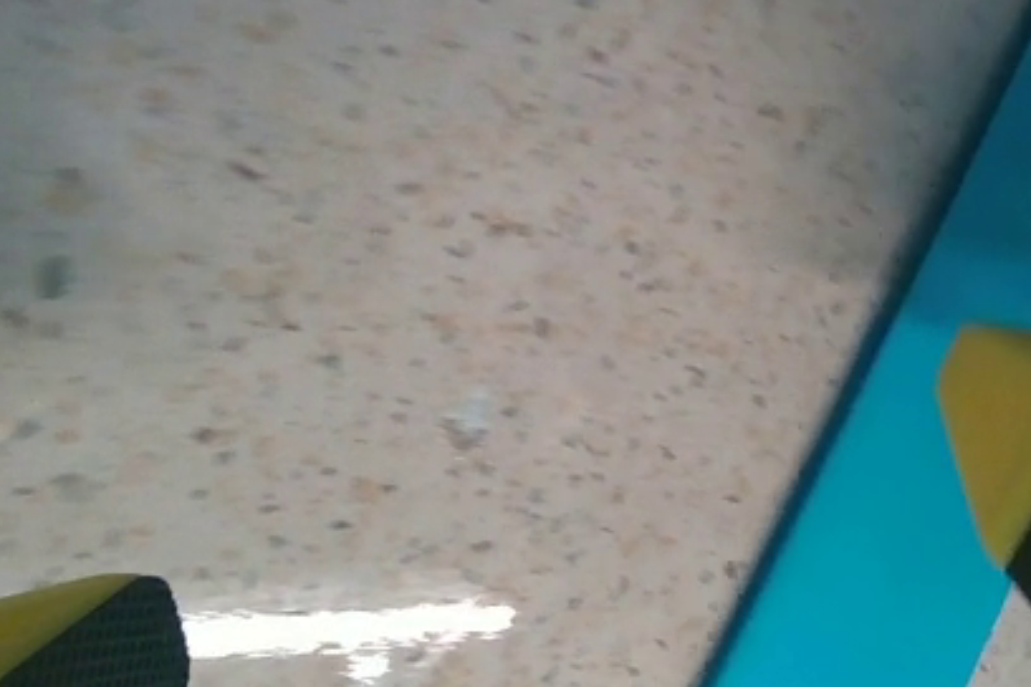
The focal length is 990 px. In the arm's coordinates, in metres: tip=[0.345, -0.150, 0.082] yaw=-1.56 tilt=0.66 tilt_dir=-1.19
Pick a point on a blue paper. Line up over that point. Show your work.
Blue paper: pixel (857, 635)
Going straight down, the gripper lands at: (377, 397)
Offset right in the image ≈ 0.107 m
Offset up in the image ≈ -0.081 m
Image right, in the arm's axes = (cos(yaw), sin(yaw)) = (cos(-1.56), sin(-1.56)) = (0.011, -1.000)
Image up, in the arm's axes = (-sin(yaw), cos(yaw)) = (1.000, 0.011)
Move = offset right × image right + offset up × image up = 0.107 × (0.011, -1.000) + (-0.081) × (1.000, 0.011) = (-0.080, -0.108) m
Target = tip + move = (0.345, -0.150) + (-0.080, -0.108) = (0.265, -0.258) m
Distance to move = √((-0.080)² + (-0.108)²) = 0.134 m
Lined up before the move (within 0.02 m)? 0.134 ≥ 0.02, so no
